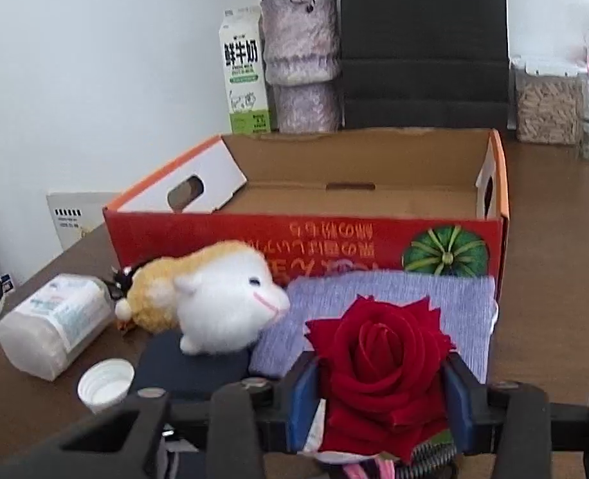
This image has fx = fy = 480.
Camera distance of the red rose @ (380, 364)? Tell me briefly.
Somewhere near 5.0 in.
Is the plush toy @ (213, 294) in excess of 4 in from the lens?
Yes.
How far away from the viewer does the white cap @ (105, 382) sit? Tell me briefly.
Estimated at 11.4 in.
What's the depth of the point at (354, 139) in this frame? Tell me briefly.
It's roughly 20.9 in from the lens.
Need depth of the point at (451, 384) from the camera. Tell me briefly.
Maybe 4.3 in.
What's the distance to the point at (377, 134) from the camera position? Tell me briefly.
Approximately 20.4 in.
